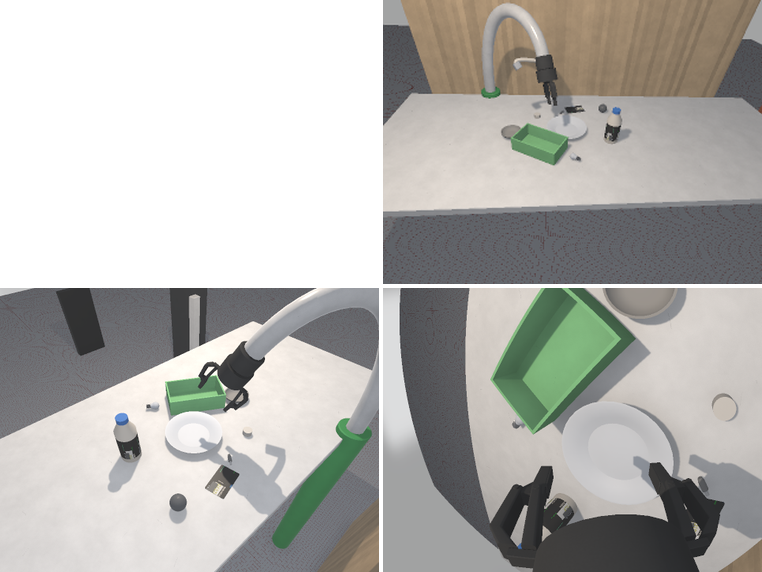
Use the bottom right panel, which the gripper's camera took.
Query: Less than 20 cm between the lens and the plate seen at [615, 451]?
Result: no
